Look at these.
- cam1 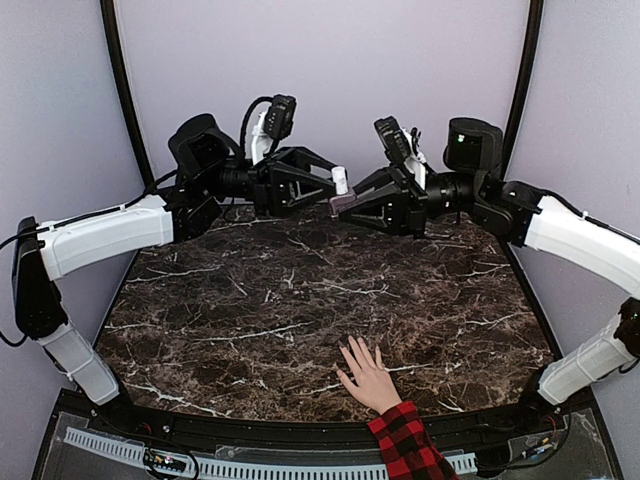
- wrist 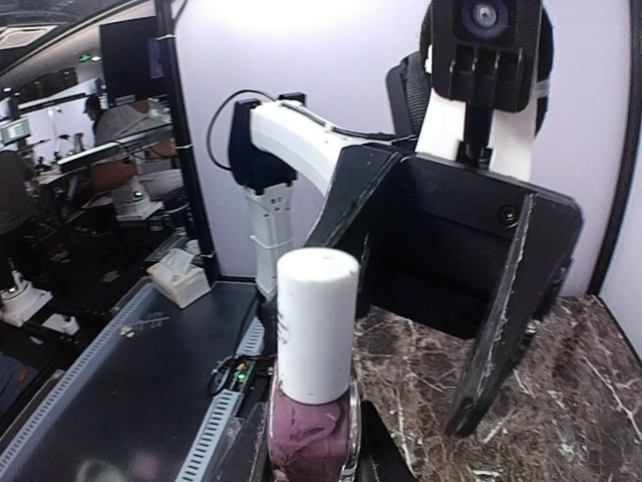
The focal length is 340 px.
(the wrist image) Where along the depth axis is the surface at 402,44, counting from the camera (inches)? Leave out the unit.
22.1

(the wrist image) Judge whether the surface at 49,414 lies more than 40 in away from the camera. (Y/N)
N

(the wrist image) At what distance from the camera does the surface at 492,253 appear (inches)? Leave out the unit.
4.8

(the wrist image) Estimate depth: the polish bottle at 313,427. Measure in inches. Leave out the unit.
2.5

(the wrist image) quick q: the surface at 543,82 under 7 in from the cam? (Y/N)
Y

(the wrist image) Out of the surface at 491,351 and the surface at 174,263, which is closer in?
surface at 491,351

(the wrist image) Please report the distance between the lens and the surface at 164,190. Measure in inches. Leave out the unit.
56.6

